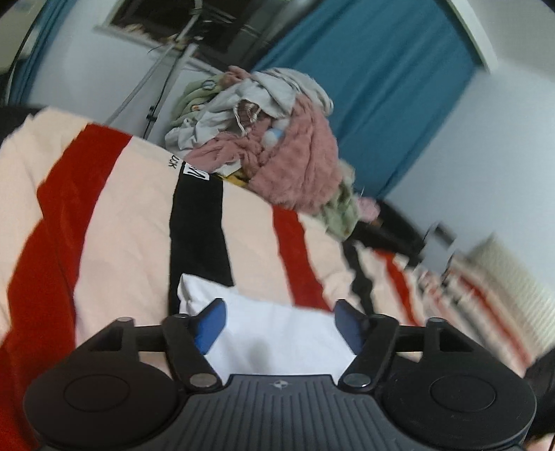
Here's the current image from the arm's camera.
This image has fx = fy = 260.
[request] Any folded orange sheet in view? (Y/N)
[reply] N
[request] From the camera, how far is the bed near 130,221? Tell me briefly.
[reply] Looks like 28.4 centimetres.
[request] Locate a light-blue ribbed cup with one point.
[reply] I can't spot any light-blue ribbed cup.
